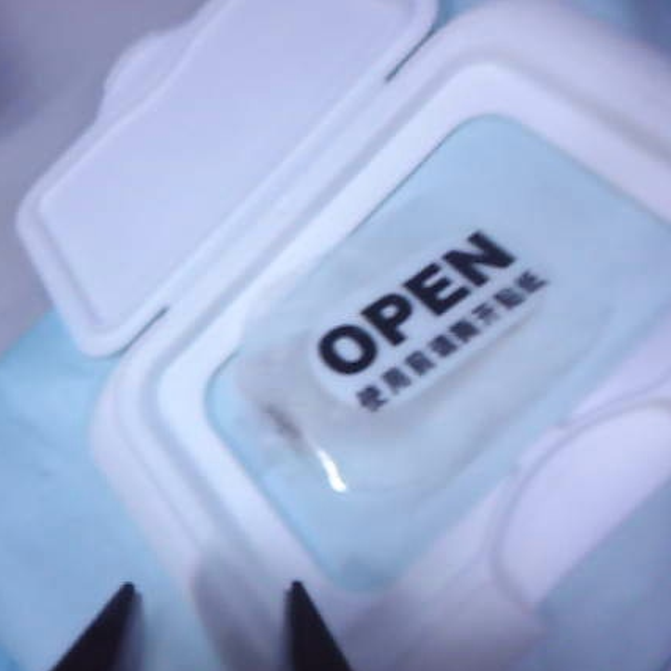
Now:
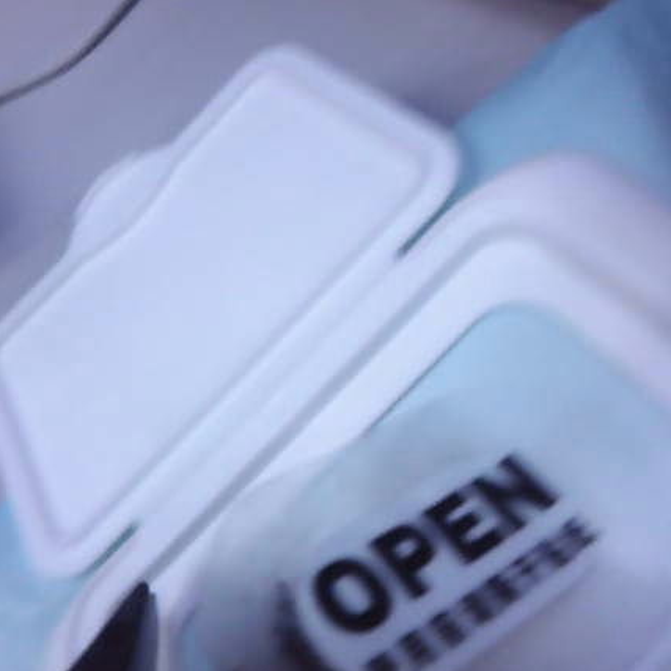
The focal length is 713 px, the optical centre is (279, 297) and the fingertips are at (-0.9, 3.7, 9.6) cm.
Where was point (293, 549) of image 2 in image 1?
[300, 323]
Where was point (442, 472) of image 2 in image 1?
[420, 251]
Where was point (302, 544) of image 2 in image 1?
[307, 319]
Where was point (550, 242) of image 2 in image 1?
[516, 61]
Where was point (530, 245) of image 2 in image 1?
[497, 66]
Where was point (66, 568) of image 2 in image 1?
[109, 347]
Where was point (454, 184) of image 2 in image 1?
[433, 22]
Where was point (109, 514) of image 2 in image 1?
[143, 304]
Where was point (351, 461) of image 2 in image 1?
[347, 247]
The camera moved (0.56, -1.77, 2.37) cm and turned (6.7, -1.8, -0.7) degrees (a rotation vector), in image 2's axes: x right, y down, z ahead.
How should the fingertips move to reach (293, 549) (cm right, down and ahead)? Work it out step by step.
In image 1: (300, 323)
Lens distortion: small
Corrected for the turn = (300, 323) rotated by (-6.7, 1.8, 0.7) degrees = (322, 408)
Parallax in y = 408 − 549 = -141 px
Pixels from centre = 408 − 297 = 111 px
Depth = (focal length × move down − pixels from centre × move ahead) ÷ parallax = (713 × (-1.77) − 111 × 2.37) ÷ (-141) = (-1262.01 − 263.07) ÷ (-141) = -1525.08 ÷ (-141) = 10.8 cm
Right of the camera = (x − centre x) × depth ÷ focal length = (293 − 279) × 10.8 ÷ 713 = 0.2 cm
Down from the camera = (y − centre y) × depth ÷ focal length = (549 − 297) × 10.8 ÷ 713 = 3.8 cm
From the fingertips = (right, down, depth) − fingertips = (0.2, 3.8, 10.8) − (-0.9, 3.7, 9.6) = (1.1, 0.1, 1.2) cm
Between the fingers? maybe
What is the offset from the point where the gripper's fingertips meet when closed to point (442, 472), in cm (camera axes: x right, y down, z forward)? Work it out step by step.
In image 1: (420, 251)
Lens distortion: small
Corrected for the turn = (420, 251) rotated by (-6.7, 1.8, 0.7) degrees = (443, 336)
Parallax in y = 336 − 472 = -136 px
Pixels from centre = 336 − 297 = 39 px
Depth = (focal length × move down − pixels from centre × move ahead) ÷ parallax = (713 × (-1.77) − 39 × 2.37) ÷ (-136) = (-1262.01 − 92.43) ÷ (-136) = -1354.44 ÷ (-136) = 10.0 cm
Right of the camera = (x − centre x) × depth ÷ focal length = (442 − 279) × 10.0 ÷ 713 = 2.3 cm
Down from the camera = (y − centre y) × depth ÷ focal length = (472 − 297) × 10.0 ÷ 713 = 2.5 cm
From the fingertips = (right, down, depth) − fingertips = (2.3, 2.5, 10.0) − (-0.9, 3.7, 9.6) = (3.2, -1.2, 0.4) cm
Between the fingers? maybe
